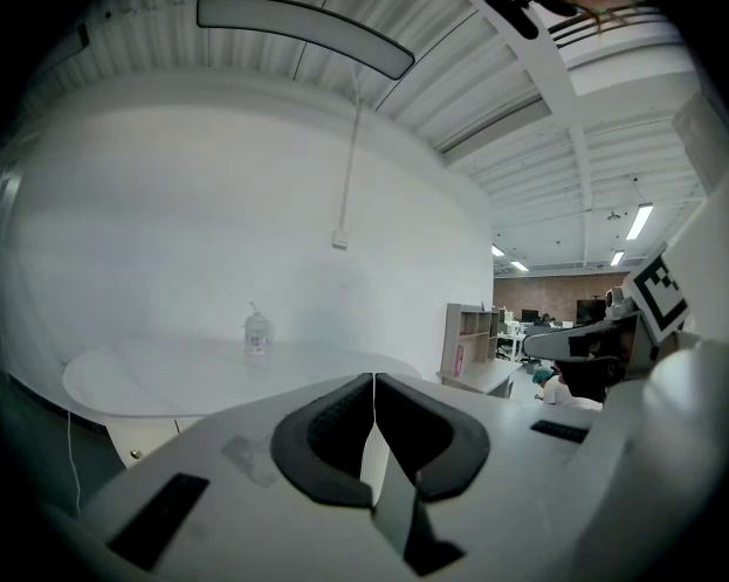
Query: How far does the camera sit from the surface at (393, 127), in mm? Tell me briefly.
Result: The distance between the lens and the surface at (393, 127) is 1136 mm.
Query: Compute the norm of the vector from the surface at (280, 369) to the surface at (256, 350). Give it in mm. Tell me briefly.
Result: The Euclidean distance from the surface at (280, 369) to the surface at (256, 350) measures 152 mm.
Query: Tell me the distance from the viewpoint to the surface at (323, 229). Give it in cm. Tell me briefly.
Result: The estimated depth of the surface at (323, 229) from the camera is 90.3 cm.
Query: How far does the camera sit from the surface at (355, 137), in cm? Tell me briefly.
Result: The camera sees the surface at (355, 137) at a depth of 97.6 cm.
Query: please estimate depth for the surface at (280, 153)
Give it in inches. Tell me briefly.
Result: In this image, the depth of the surface at (280, 153) is roughly 30.3 in.
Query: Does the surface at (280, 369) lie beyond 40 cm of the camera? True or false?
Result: true
